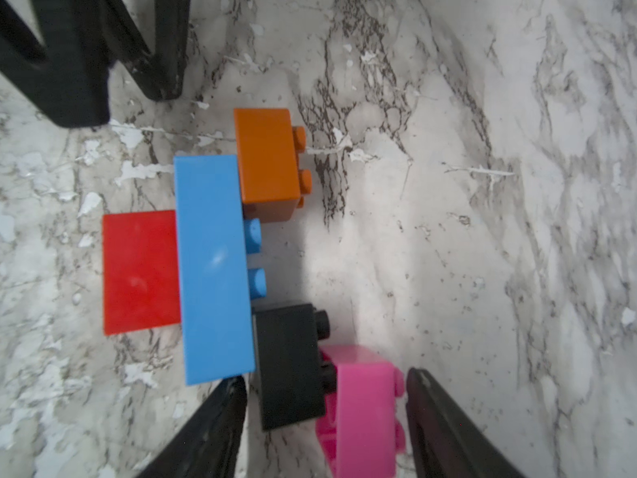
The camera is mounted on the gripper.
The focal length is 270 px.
Q: Scanning sideways across the image, starting from which edge, right or left, would the blue bar turn up later?
A: Right
Q: Tallying items from right to left across the image, does the red brick at (139, 270) get tallied before the pink brick at (363, 405)?
A: No
Q: After a horizontal flip of the image, would the red brick at (139, 270) sit on the left side of the black brick at (287, 361)?
A: No
Q: Which image direction, left or right, takes a centred tool away from the blue bar?
A: Right
